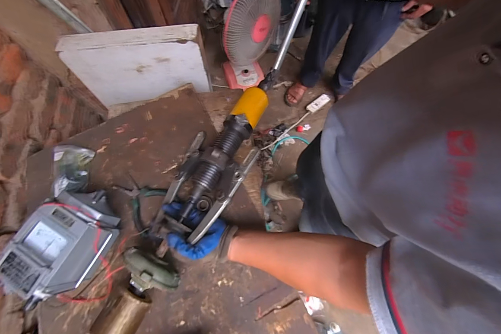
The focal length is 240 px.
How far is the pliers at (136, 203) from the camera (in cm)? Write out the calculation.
Edges: (113, 189), (167, 189)
Real size across the view ≈ 12.2 cm
Size in pixels = 167 - 113 = 54 px
Distance from the camera = focal length × real size / size in pixels = 240 × 12.2 / 54 = 54.2 cm
